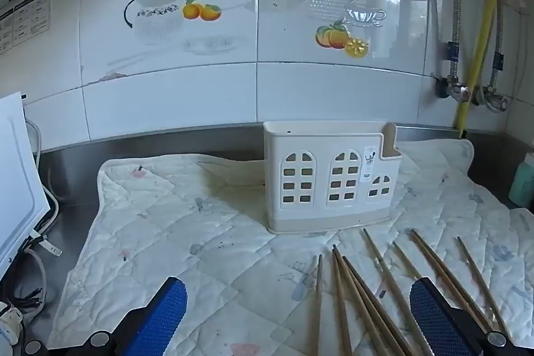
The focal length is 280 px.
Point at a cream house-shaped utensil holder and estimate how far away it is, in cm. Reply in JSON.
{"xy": [328, 177], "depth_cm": 35.4}
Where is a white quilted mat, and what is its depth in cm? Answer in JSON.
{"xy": [206, 271], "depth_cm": 31.0}
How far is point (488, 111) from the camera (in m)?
0.55
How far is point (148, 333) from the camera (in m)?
0.07
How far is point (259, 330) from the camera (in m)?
0.25
